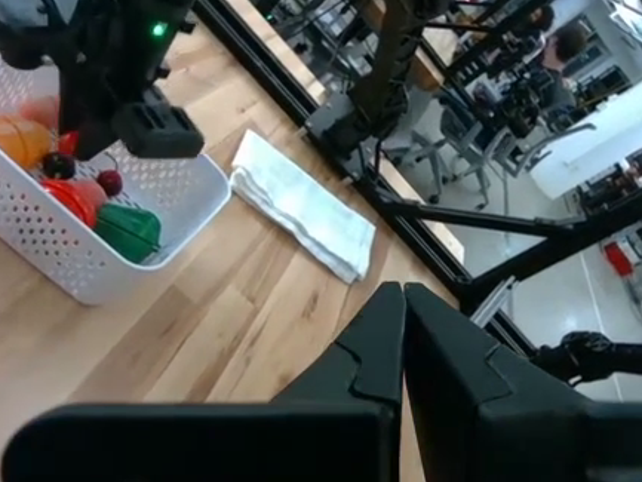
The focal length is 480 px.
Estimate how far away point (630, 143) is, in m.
4.290
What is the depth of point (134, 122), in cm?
30.5
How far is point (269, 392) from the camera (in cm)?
46.3
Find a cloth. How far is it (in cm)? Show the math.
Location: (272, 183)
Edge pixels: (236, 157), (368, 260)
Span in pixels = √((368 − 236)² + (260 − 157)²) = 167 px
Real span ≈ 23.1 cm
Distance from the camera = focal length × real span / span in pixels = 480 × 23.1 / 167 = 66.4 cm
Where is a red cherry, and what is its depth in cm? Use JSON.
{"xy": [111, 180], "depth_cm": 43.3}
